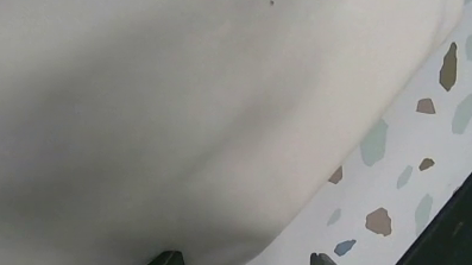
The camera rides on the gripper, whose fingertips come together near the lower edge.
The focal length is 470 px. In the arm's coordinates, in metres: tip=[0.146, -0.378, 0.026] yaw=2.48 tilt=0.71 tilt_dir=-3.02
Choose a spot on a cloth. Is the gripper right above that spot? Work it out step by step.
Cloth: at (126, 80)
Going straight down, the gripper lands at: (233, 251)
Gap right in the picture: about -0.031 m
Gap up in the picture: about 0.059 m
Picture right, in the arm's axes = (cos(yaw), sin(yaw)) = (cos(2.48), sin(2.48)) = (-0.789, 0.614)
Picture up, in the arm's axes = (-sin(yaw), cos(yaw)) = (-0.614, -0.789)
Move = gap right * picture right + gap up * picture up = -0.031 * (-0.789, 0.614) + 0.059 * (-0.614, -0.789) = (-0.012, -0.066) m
Goal = tip + move = (0.146, -0.378) + (-0.012, -0.066) = (0.134, -0.444) m
Distance to move = sqrt((-0.012)^2 + (-0.066)^2) = 0.067 m
Lined up (within 0.02 m)? 0.067 >= 0.02, so no
